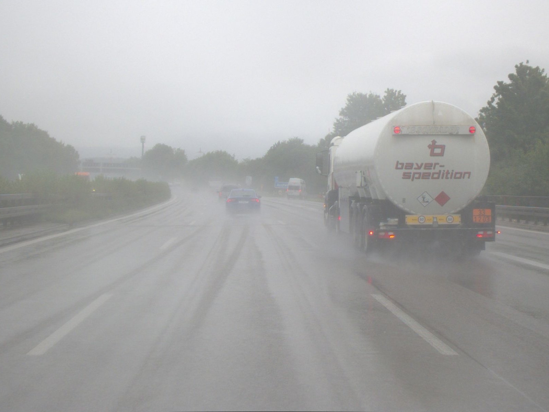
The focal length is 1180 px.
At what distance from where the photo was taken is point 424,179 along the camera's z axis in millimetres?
23166

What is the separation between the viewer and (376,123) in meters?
23.3

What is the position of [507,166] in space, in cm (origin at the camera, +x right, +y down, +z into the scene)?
(458, -78, 2314)

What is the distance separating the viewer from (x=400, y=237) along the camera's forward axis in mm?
22875

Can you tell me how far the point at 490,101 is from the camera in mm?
23176

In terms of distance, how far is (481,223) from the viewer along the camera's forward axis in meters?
23.1

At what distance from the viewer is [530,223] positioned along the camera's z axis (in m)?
23.0

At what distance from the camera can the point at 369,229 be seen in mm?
23323

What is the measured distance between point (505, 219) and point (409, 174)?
2.09 meters

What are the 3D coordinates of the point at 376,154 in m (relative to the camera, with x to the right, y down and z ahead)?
(2.02, -1.02, 23.32)

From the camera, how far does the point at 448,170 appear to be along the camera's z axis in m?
23.1

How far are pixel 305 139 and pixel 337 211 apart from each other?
5.05 feet

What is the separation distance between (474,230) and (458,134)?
1.92 m

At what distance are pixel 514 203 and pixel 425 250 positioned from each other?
197 cm

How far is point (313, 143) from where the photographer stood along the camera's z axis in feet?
76.4

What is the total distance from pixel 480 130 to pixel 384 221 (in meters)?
2.58

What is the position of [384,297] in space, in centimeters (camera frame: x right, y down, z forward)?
(217, 180, 2328)

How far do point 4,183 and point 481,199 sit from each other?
2481 cm
